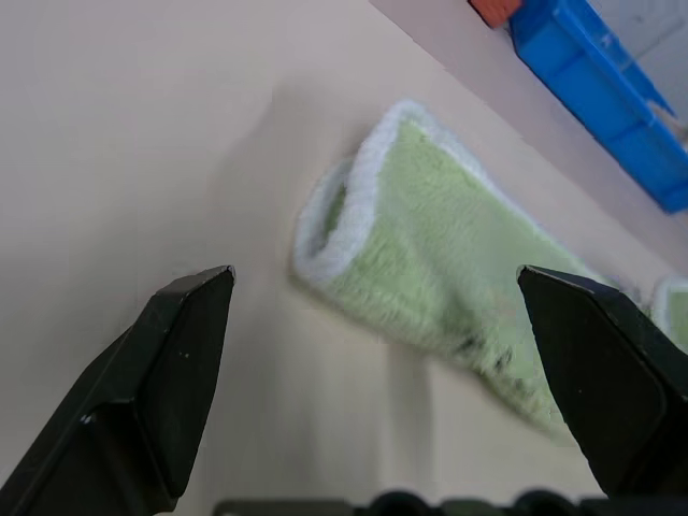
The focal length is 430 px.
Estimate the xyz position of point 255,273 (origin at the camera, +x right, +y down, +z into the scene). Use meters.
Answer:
(-0.025, 0.004, 0.123)

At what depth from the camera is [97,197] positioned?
10.7 centimetres

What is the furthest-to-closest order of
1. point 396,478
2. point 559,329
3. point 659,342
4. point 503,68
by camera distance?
point 503,68 > point 396,478 > point 559,329 > point 659,342

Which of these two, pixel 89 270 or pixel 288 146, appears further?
pixel 288 146

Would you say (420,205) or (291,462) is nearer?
(291,462)

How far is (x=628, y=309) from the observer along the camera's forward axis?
7.4cm

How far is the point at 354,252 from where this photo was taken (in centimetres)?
12.9

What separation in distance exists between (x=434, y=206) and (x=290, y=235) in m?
0.062

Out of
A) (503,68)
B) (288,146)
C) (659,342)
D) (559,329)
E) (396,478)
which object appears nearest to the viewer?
(659,342)

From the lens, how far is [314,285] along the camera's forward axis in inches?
5.11

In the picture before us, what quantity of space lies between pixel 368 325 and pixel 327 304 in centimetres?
1.6

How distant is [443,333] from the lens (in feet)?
0.467

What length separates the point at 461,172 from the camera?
7.49 inches

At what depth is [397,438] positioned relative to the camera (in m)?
0.130

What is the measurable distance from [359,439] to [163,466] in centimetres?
6.9

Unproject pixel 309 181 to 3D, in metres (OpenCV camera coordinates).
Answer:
(-0.012, -0.028, 0.150)

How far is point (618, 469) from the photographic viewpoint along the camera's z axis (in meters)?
0.069

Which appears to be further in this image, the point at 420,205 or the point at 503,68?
the point at 503,68

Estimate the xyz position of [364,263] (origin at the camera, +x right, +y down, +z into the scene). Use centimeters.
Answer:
(0.7, 0.1, 13.3)

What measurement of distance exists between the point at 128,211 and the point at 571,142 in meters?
0.431

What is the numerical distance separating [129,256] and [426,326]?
9.0cm

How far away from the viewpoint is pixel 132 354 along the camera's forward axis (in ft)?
0.209

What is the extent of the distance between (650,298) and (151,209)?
37.2cm
